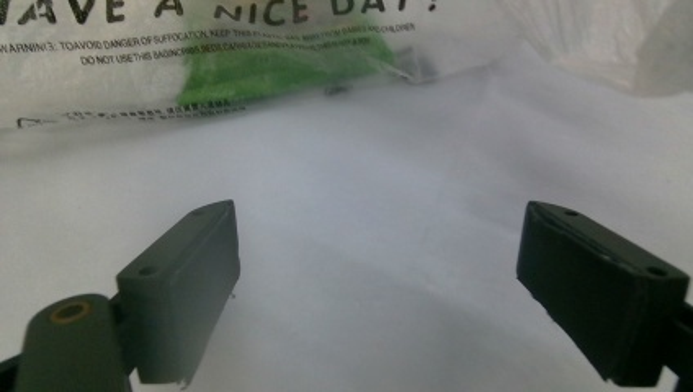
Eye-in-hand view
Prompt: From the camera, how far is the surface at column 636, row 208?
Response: ~16.3cm

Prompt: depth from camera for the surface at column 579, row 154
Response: ~17.9cm

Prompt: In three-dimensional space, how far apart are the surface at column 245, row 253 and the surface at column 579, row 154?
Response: ~17.0cm

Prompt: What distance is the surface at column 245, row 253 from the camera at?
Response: ~15.1cm

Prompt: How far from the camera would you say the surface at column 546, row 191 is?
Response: ~16.8cm

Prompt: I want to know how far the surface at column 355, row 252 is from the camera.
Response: ~15.2cm

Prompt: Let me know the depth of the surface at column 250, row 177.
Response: ~17.1cm

